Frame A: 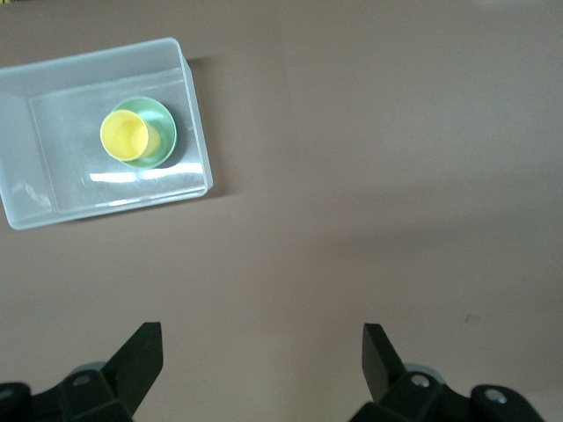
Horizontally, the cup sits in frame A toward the left.
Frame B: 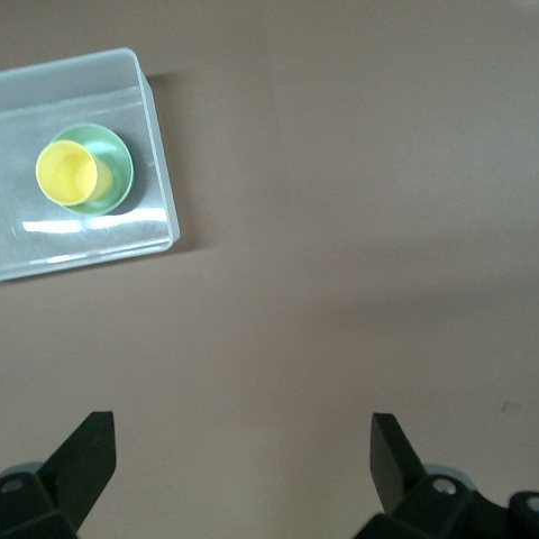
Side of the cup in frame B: left.
